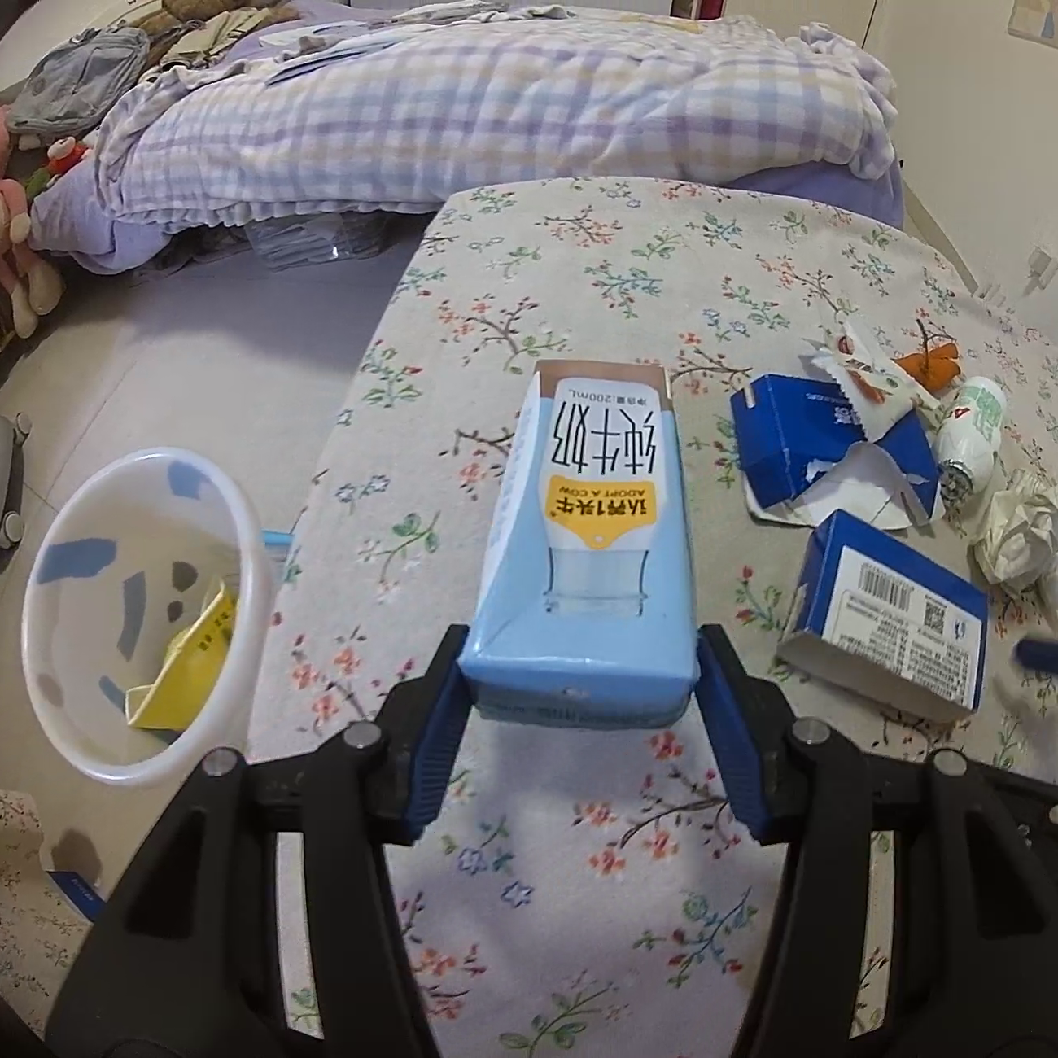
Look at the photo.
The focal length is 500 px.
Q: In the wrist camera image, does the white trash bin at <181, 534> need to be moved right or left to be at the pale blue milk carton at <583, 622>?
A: right
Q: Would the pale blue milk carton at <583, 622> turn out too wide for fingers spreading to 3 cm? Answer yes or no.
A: yes
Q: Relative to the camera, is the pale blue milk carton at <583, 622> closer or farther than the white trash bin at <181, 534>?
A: closer
